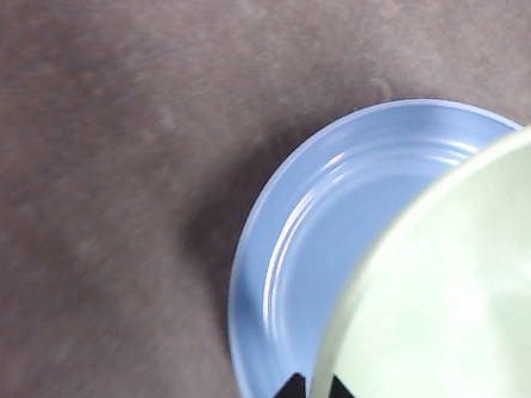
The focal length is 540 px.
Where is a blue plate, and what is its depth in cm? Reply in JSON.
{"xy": [357, 172], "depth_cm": 26.7}
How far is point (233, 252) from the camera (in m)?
0.256
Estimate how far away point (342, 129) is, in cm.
24.9
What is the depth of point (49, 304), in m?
0.234
